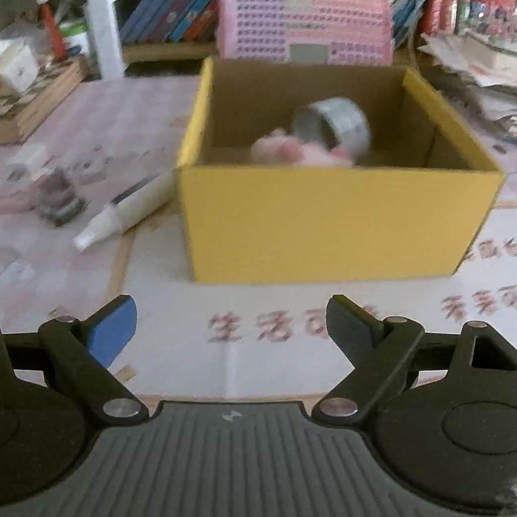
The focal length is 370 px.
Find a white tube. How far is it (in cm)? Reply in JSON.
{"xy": [129, 213], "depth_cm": 34.1}
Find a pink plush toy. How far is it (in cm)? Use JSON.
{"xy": [301, 154], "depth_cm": 30.2}
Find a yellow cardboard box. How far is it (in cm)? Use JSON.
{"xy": [336, 220], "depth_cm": 25.0}
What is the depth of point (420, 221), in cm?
24.9
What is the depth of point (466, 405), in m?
0.048
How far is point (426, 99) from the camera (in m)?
0.331
